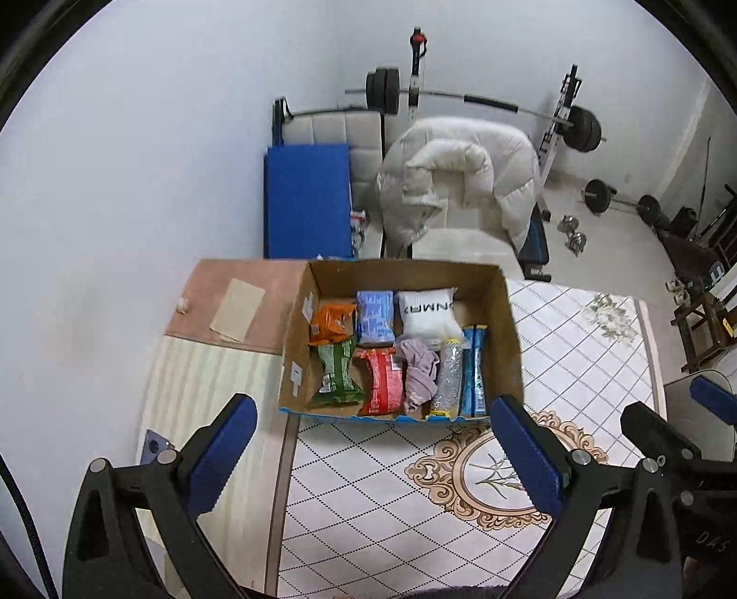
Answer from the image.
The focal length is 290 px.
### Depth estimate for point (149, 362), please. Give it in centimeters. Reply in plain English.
Roughly 48.3 cm from the viewpoint.

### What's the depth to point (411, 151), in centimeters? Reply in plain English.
It's 80.9 cm away.

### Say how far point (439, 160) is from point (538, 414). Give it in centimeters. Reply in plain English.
Looks like 75.4 cm.

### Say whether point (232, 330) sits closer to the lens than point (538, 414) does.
No

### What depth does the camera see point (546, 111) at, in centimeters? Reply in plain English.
Estimated at 145.6 cm.

